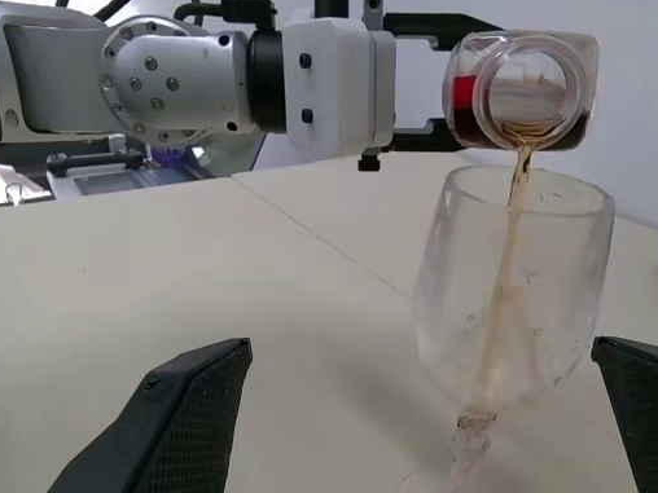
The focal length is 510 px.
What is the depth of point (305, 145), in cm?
21.0
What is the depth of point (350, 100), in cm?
19.3
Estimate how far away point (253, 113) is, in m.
0.232
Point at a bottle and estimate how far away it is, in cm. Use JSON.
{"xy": [521, 87], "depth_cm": 17.2}
